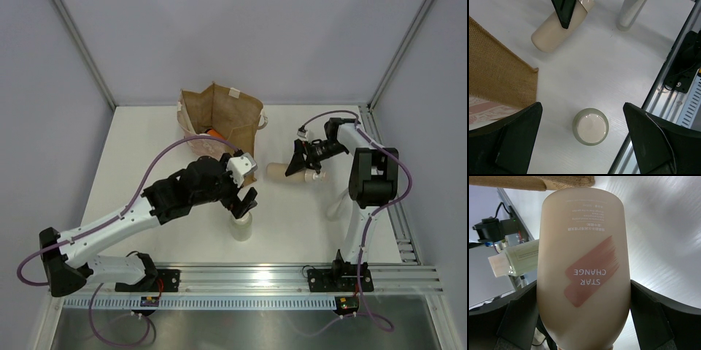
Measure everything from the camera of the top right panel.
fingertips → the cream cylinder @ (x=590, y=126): 3.6 inches
